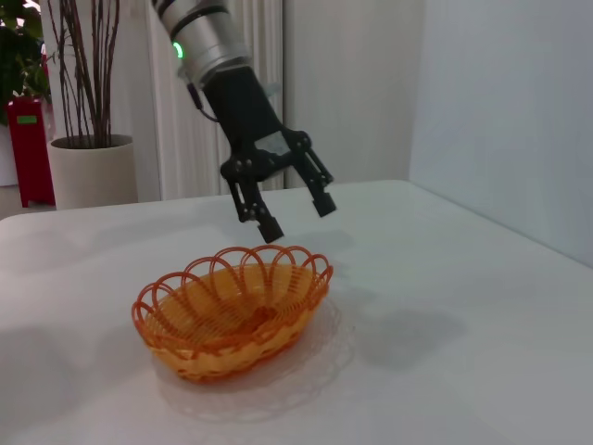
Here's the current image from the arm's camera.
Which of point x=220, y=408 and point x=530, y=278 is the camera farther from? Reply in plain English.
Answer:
Point x=530, y=278 is deeper.
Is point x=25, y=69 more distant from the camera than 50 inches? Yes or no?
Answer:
Yes
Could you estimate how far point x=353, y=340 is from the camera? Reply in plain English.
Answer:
It's roughly 17.4 inches from the lens.
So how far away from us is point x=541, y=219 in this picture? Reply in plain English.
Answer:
Roughly 25.2 inches.
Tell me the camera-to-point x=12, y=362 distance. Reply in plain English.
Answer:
Maybe 16.3 inches.
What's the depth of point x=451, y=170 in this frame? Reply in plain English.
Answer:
Point x=451, y=170 sits about 31.2 inches away.
